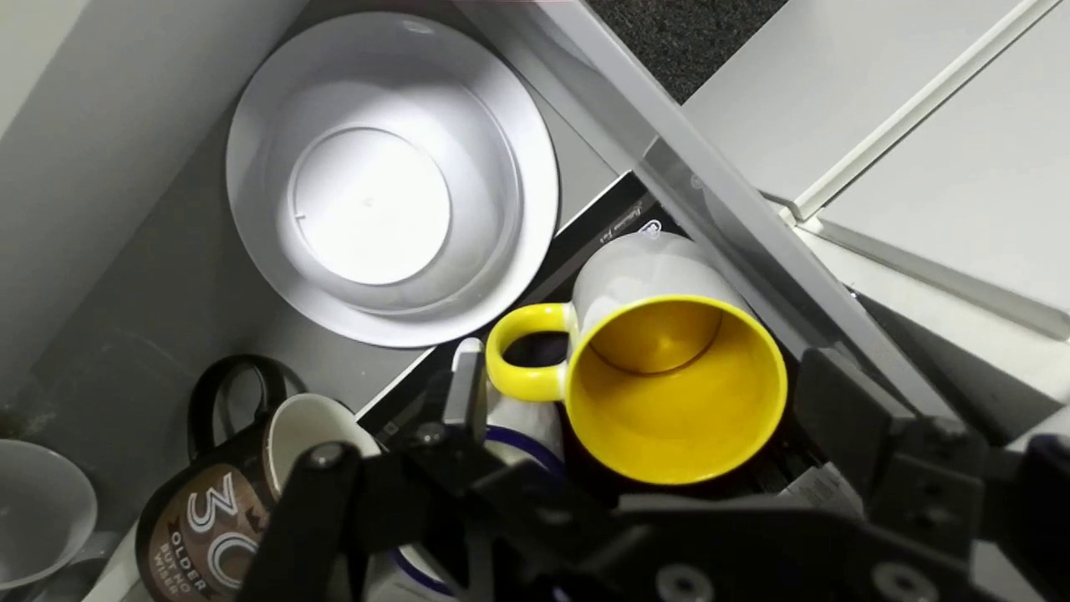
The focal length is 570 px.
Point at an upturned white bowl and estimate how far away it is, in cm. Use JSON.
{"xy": [368, 205], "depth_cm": 24.9}
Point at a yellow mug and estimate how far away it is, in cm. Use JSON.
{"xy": [677, 400], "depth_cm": 27.5}
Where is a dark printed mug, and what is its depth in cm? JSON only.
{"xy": [201, 517], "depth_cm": 26.3}
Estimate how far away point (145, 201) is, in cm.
28.5
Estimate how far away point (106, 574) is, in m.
0.295
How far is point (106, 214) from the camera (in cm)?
26.0
